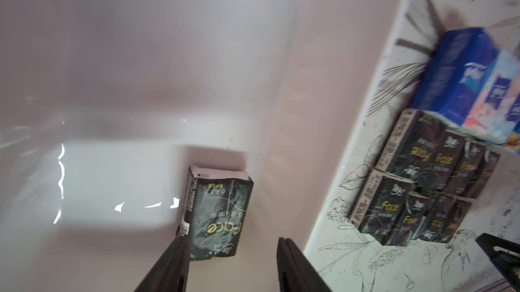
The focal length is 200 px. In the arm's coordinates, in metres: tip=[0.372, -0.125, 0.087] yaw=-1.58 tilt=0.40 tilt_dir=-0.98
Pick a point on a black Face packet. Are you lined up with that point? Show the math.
Black Face packet: at (218, 217)
Spot straight below the gripper: (214, 201)
Error right in the image: about 0.003 m
Error up in the image: about -0.013 m
Image right, in the arm's axes = (cos(yaw), sin(yaw)) = (cos(-1.58), sin(-1.58)) = (-0.009, -1.000)
Image up, in the arm's axes = (-sin(yaw), cos(yaw)) = (1.000, -0.009)
Move = error right * image right + error up * image up = 0.003 * (-0.009, -1.000) + (-0.013) * (1.000, -0.009) = (-0.013, -0.003) m
Target = tip + move = (0.372, -0.125) + (-0.013, -0.003) = (0.359, -0.128) m
Length of the move = sqrt((-0.013)^2 + (-0.003)^2) = 0.013 m
Lined up (within 0.02 m)? 0.013 < 0.02, so yes
